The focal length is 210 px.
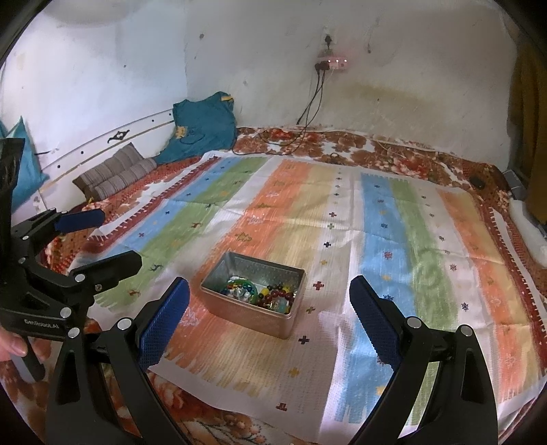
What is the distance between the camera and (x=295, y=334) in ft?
0.94

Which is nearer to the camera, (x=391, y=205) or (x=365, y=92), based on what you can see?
(x=391, y=205)

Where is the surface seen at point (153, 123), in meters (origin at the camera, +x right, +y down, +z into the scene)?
(-0.722, -0.607, 1.013)

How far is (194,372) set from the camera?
0.721 ft

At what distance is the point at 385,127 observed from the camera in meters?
0.91

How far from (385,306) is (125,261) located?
0.492 ft

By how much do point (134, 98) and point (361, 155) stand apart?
1.25m

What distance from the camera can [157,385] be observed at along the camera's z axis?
192 millimetres

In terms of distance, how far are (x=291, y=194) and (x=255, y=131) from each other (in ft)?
2.22

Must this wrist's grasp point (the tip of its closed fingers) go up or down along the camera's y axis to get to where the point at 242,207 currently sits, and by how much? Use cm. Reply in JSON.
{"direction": "up", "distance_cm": 8.1}

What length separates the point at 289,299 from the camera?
337 mm

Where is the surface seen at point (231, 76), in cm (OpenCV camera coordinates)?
(-25.3, -90.6, 105.1)

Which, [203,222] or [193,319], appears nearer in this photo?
[193,319]

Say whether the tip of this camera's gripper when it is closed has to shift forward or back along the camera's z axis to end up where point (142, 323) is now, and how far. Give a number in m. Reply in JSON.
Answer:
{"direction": "back", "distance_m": 0.061}

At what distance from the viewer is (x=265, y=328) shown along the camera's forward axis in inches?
11.10

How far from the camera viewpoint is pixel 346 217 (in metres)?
0.52

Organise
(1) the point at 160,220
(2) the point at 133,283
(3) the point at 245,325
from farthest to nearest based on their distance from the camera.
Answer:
(1) the point at 160,220, (2) the point at 133,283, (3) the point at 245,325

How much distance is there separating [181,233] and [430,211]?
2.447 ft

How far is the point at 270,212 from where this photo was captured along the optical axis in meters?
0.56

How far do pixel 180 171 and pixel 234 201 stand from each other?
404 mm

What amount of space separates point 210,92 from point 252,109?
0.34m

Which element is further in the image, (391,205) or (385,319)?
(391,205)

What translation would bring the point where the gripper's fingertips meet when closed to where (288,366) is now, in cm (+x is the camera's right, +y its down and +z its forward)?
(2.0, 15.8, 11.2)

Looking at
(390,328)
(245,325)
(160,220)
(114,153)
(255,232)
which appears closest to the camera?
(390,328)

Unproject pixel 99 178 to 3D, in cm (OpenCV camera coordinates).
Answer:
(-76.4, -20.2, 67.9)

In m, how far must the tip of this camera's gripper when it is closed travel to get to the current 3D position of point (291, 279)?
0.22

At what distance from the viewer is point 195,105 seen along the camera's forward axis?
3.687 feet
